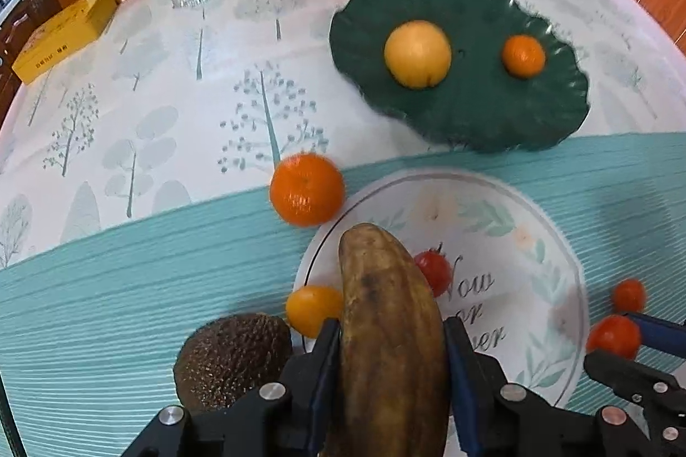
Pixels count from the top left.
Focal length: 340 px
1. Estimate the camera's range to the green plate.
about 25.8 cm
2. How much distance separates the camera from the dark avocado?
about 14.1 cm
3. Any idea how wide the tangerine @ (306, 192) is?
about 4.5 cm
